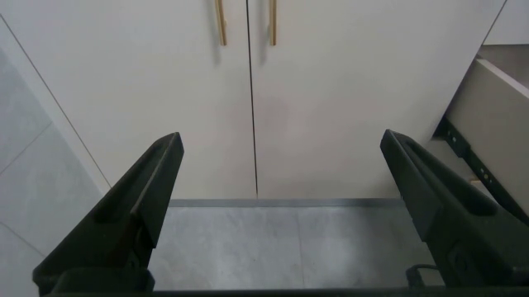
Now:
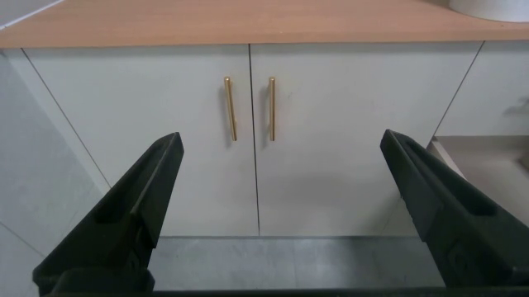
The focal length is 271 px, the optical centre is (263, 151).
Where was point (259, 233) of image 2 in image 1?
[256, 196]
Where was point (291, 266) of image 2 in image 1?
[294, 236]
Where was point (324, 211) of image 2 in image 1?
[335, 163]
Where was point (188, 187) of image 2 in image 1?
[169, 126]
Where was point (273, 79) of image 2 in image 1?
out of view
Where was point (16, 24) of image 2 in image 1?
out of view
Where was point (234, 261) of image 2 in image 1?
[228, 230]
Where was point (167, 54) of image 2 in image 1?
out of view
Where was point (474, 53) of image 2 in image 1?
out of view
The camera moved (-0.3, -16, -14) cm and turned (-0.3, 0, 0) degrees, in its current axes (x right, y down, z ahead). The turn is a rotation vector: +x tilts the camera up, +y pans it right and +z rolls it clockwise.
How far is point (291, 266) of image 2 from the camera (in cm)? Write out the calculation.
Same point in image 1: (294, 236)
Lens distortion: small
Corrected for the turn = (294, 236) rotated by (0.3, 0, 0) degrees = (294, 234)
Disparity in y = 234 - 266 = -32 px
Pixels from centre = 234 - 151 = 83 px
Depth = (focal length * move down - pixels from centre * move ahead) / disparity = (271 * (-16) - 83 * (-14)) / (-32) = (-4336 - (-1162)) / (-32) = -3174 / (-32) = 99.2 cm
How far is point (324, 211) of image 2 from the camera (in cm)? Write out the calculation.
Same point in image 1: (335, 163)
Lens distortion: small
Corrected for the turn = (335, 163) rotated by (0.3, 0, 0) degrees = (335, 162)
Disparity in y = 162 - 211 = -49 px
Pixels from centre = 162 - 151 = 11 px
Depth = (focal length * move down - pixels from centre * move ahead) / disparity = (271 * (-16) - 11 * (-14)) / (-49) = (-4336 - (-154)) / (-49) = -4182 / (-49) = 85.3 cm
